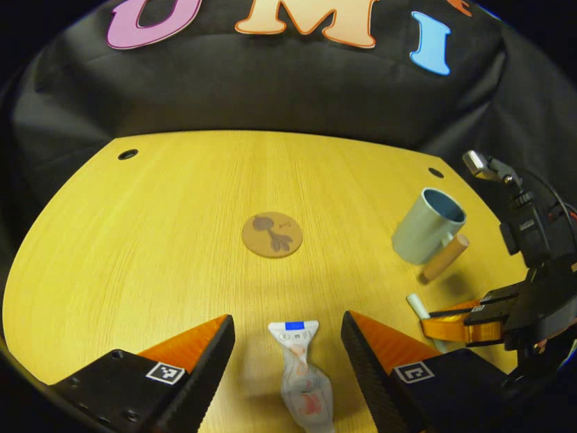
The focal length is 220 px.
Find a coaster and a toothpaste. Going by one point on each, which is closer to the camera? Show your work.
Coaster: at (272, 235), depth ≈ 29.1 cm
Toothpaste: at (303, 378), depth ≈ 15.2 cm
Compare the depths: 15.2 < 29.1
Closer: toothpaste
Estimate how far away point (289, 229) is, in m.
0.302
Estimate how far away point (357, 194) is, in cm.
38.8
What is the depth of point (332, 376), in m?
0.166
